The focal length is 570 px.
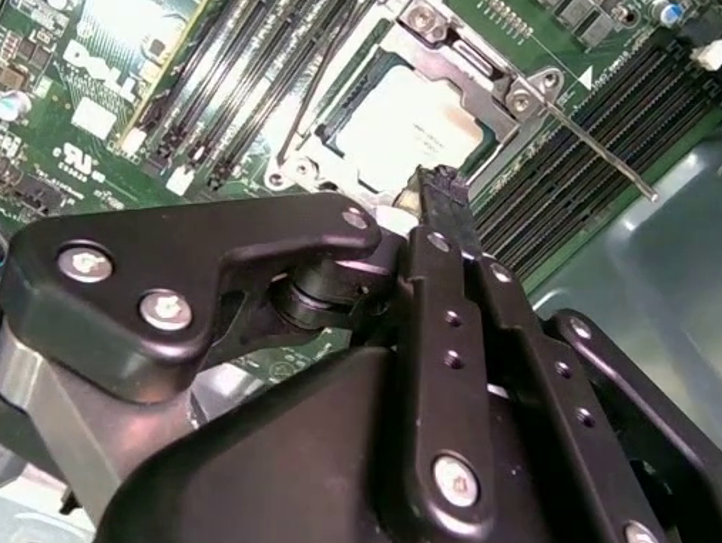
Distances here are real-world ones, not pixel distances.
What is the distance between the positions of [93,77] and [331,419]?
0.590ft

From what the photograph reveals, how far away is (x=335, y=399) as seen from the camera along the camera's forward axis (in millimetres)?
77

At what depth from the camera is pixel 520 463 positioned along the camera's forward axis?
3.21 inches

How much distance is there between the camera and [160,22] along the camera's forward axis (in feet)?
0.622

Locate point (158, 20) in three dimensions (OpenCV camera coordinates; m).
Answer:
(-0.069, -0.085, 0.189)

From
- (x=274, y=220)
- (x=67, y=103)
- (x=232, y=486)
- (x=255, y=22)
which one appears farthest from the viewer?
(x=67, y=103)

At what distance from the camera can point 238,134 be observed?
20.8 cm

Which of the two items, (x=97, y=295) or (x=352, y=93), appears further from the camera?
(x=352, y=93)

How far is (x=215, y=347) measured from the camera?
96 mm

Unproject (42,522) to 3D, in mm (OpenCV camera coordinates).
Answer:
(-113, 89, 209)

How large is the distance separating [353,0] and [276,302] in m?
0.120

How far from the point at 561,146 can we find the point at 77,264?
7.08 inches

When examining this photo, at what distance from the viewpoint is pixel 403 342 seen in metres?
0.090

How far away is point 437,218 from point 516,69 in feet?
0.298

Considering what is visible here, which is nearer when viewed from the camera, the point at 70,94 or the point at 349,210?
the point at 349,210

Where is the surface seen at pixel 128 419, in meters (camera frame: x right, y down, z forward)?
(-0.028, 0.018, 0.070)

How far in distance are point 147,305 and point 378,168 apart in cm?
14.8

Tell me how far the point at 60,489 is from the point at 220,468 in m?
0.172

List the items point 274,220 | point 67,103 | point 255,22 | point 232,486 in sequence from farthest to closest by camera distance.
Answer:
point 67,103, point 255,22, point 274,220, point 232,486

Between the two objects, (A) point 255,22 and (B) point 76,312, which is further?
(A) point 255,22

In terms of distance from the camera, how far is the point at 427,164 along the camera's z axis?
0.207m

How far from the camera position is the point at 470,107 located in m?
0.194

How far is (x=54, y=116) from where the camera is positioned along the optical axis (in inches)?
8.24
